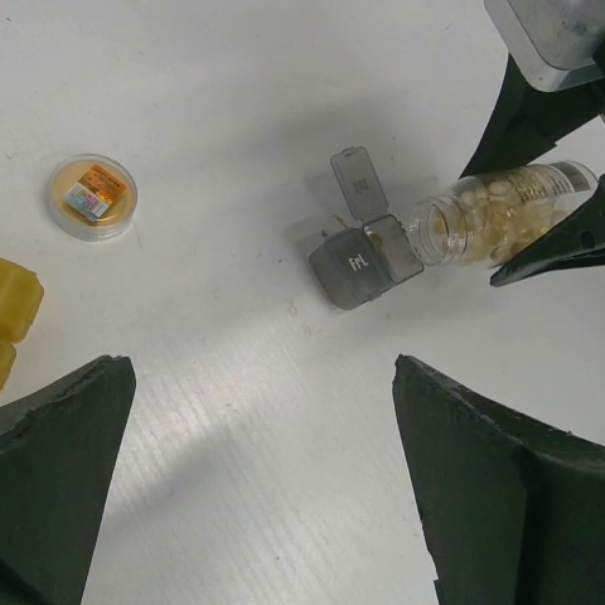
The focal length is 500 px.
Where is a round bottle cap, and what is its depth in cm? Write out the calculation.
Position in the image: (91, 189)
Edge pixels: (48, 197), (136, 197)
Size in the image = 136 − 48 = 88 px
True size ≈ 3.9 cm
Depth = focal length × true size / size in the image = 500 × 3.9 / 88 = 22.2 cm
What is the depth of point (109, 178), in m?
0.231
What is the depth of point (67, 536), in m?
0.105
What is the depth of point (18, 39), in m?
0.251
